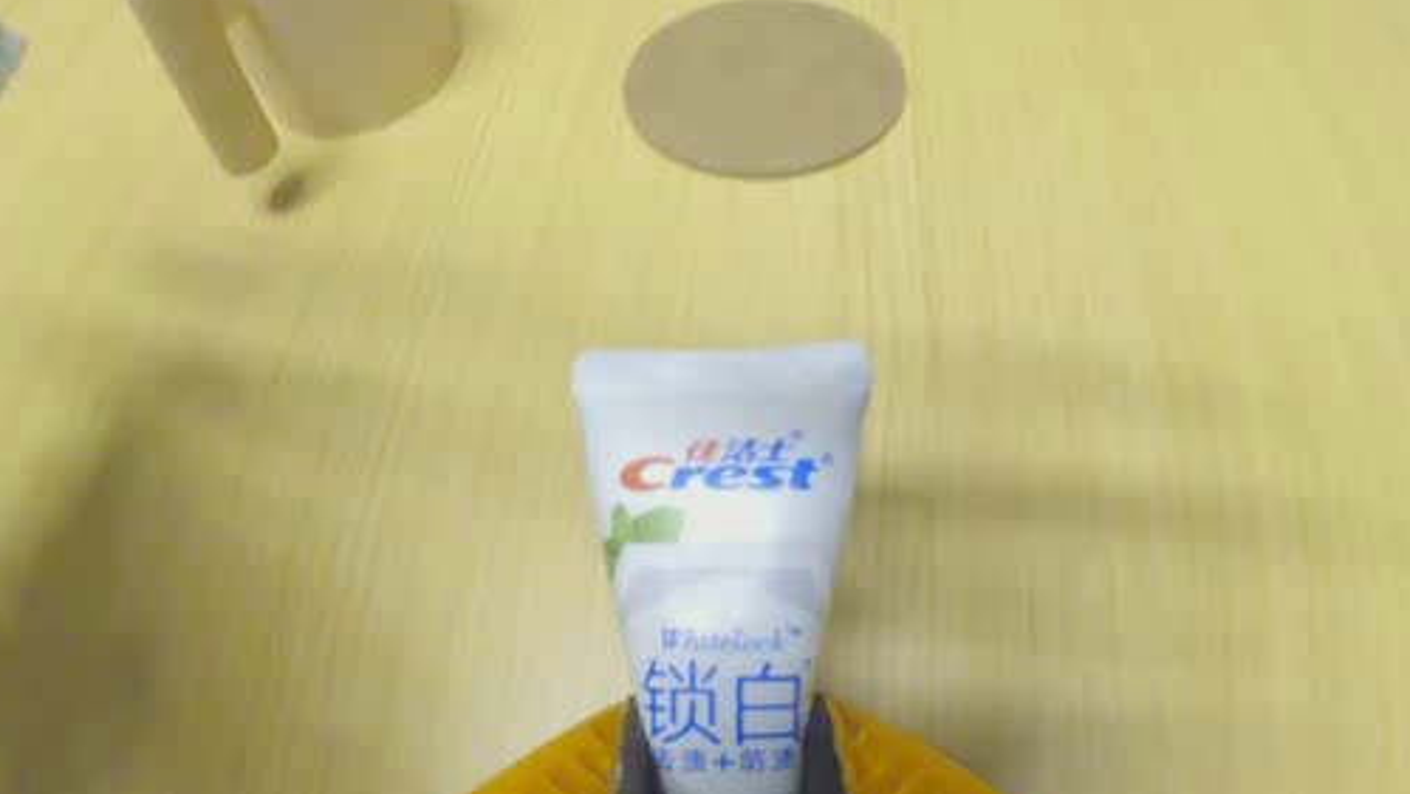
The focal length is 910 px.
Sorting the white toothpaste tube and the tan cup by pixel x in descending order, which comes first, the tan cup or the white toothpaste tube? the white toothpaste tube
For someone opposite the camera, to bring the white toothpaste tube closer to the tan cup, should I say move it to your right or left? right
If the screen darkens row by row starting at the bottom, which of the white toothpaste tube or the tan cup goes dark first? the white toothpaste tube
If someone denied that the white toothpaste tube is nearer the camera than the tan cup, would they be right or wrong? wrong
